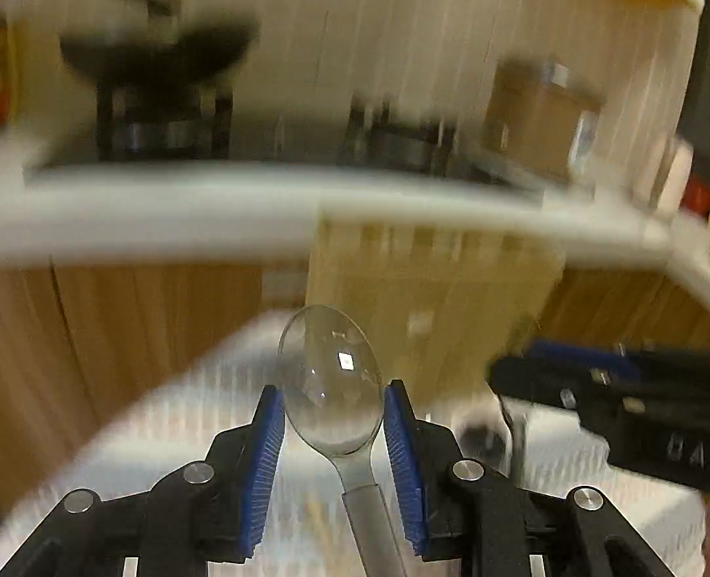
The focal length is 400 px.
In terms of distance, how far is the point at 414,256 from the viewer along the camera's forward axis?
0.798 feet

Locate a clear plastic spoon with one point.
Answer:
[332, 387]

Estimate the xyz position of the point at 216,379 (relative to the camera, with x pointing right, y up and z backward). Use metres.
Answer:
(-0.115, -0.076, -0.317)

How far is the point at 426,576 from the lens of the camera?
0.687ft

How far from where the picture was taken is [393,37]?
83.5 cm

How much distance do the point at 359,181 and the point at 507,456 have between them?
33.5 centimetres

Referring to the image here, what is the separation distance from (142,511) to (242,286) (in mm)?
357

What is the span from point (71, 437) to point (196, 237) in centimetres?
38.1

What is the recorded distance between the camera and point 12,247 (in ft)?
0.923

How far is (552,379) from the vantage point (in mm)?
142

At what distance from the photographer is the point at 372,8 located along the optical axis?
779 millimetres

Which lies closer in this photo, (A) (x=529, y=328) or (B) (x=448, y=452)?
(B) (x=448, y=452)

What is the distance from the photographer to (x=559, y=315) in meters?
0.664

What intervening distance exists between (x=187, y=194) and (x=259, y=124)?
365 millimetres

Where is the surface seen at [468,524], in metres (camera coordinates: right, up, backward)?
(0.023, -0.046, -0.068)

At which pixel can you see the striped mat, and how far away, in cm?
(179, 433), 26.6 cm

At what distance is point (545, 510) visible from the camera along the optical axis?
6.8cm

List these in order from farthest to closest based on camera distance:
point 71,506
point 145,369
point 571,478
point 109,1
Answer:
point 109,1
point 145,369
point 571,478
point 71,506

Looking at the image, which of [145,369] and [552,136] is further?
[552,136]
